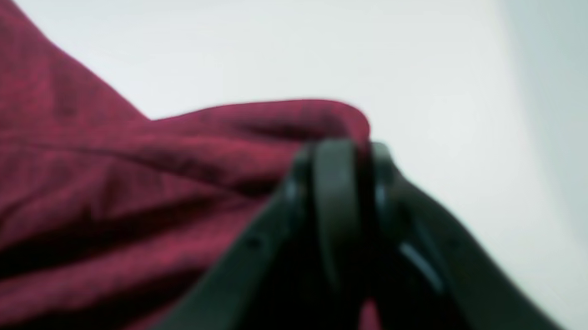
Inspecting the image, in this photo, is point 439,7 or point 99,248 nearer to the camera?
point 99,248

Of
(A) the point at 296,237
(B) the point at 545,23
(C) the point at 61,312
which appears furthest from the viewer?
(B) the point at 545,23

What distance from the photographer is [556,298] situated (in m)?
0.134

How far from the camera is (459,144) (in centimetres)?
15.7

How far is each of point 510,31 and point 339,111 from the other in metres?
0.090

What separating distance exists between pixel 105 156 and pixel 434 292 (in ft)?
0.324

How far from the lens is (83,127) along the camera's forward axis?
0.480 feet

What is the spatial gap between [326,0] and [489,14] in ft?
0.213

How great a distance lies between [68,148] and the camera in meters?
0.136

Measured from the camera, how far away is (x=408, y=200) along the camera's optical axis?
92mm

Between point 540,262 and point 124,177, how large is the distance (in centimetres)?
13.0

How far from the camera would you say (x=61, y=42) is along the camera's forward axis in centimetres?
18.0

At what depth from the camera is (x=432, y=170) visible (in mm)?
153

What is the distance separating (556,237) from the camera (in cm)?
14.2

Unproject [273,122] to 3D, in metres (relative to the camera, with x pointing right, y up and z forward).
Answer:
(-0.006, 0.012, 0.140)

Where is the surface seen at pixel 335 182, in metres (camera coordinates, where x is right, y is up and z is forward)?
(0.009, -0.004, 0.094)

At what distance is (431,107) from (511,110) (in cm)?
3.0

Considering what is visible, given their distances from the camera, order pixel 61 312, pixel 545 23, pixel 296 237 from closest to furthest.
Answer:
pixel 296 237, pixel 61 312, pixel 545 23

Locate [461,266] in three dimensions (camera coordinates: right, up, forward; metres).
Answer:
(0.029, -0.017, 0.074)

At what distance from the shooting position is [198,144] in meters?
0.135

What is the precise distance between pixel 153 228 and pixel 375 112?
8.3 centimetres

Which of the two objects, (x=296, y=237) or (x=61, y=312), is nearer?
(x=296, y=237)

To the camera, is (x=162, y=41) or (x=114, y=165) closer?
(x=114, y=165)
